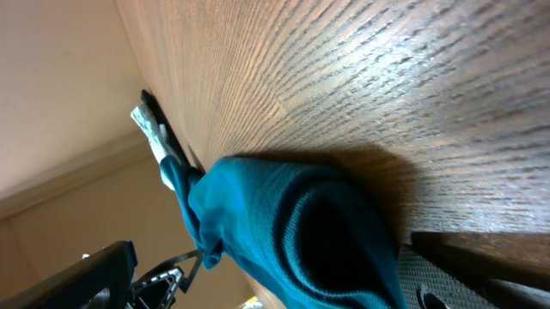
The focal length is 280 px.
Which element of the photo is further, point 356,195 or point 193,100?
point 193,100

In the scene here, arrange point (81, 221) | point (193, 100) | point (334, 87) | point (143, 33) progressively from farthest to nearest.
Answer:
point (81, 221) → point (143, 33) → point (193, 100) → point (334, 87)

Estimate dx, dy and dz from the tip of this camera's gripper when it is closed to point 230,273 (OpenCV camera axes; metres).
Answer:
(-0.160, 0.427, 0.975)

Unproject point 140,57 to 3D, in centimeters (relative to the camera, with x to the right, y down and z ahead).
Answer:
(-28.4, -20.7, 59.7)

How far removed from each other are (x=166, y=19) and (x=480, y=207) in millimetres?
259

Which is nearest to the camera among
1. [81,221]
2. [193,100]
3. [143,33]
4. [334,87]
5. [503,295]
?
[503,295]

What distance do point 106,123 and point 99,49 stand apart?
38.1cm

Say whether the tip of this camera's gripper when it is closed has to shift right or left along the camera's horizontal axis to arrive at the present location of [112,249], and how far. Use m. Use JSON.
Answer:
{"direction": "left", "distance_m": 0.048}

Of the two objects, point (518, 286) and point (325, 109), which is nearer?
point (518, 286)

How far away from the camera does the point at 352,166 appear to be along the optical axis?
4.08 inches

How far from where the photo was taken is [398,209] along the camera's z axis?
9.2cm

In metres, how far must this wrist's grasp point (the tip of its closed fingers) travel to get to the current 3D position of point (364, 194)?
0.04

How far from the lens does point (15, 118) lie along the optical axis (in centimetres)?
62.4

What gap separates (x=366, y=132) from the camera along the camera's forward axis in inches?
3.46

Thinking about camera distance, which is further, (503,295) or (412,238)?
(412,238)

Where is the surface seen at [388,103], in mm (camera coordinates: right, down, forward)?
(31, -14, 75)

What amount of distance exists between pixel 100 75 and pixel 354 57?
73.7 cm

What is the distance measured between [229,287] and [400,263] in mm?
1095

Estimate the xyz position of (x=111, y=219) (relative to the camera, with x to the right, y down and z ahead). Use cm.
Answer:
(-58.8, 24.0, 101.1)

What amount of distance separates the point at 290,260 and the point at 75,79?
71.2 cm

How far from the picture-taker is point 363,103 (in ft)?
0.27

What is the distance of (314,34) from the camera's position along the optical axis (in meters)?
0.09

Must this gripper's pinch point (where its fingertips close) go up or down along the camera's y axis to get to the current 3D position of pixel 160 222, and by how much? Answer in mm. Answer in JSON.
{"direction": "down", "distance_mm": 226}

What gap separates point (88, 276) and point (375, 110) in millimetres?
89

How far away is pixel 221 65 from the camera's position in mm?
175

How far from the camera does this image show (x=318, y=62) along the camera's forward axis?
0.302 ft

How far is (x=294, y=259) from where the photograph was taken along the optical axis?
10.0 centimetres
